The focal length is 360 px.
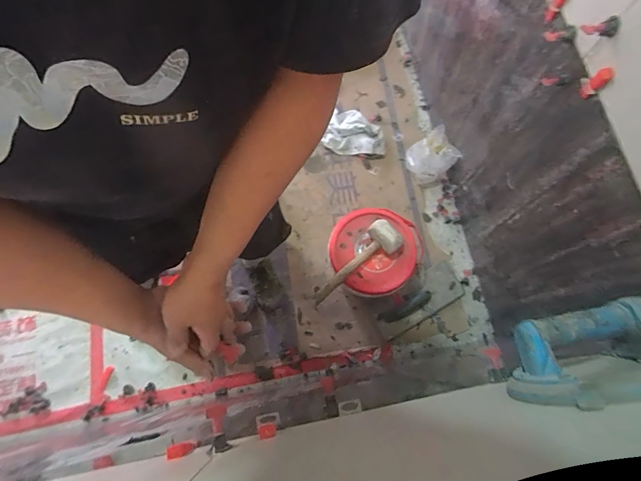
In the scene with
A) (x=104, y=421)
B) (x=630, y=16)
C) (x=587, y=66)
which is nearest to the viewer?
(x=630, y=16)

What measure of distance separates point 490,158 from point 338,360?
79.3 cm

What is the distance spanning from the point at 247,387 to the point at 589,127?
44.94 inches

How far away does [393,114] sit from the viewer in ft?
4.84

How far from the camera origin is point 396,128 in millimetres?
1442

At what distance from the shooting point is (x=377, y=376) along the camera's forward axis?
3.907 feet

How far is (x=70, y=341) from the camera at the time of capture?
1284mm

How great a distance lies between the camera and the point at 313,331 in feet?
4.07

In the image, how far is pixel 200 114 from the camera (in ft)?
0.95

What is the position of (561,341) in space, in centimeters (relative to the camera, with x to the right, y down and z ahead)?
(27.1, 11.3, 39.8)

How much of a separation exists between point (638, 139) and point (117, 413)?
1509 mm

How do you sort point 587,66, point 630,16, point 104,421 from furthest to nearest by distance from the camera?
point 104,421
point 587,66
point 630,16

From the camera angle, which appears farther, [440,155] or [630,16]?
[440,155]

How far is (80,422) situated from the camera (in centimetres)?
119.2

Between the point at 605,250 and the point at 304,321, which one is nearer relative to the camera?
the point at 605,250

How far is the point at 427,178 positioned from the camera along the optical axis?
1298mm

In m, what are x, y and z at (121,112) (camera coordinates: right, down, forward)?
(-0.138, -0.089, 0.260)

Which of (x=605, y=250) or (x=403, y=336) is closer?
(x=605, y=250)

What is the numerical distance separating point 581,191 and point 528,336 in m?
0.47

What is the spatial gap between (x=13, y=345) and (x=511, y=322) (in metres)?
1.65

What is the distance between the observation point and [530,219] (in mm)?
900

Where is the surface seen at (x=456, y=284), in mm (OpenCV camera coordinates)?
(472, 154, 1243)

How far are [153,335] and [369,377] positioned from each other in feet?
2.87
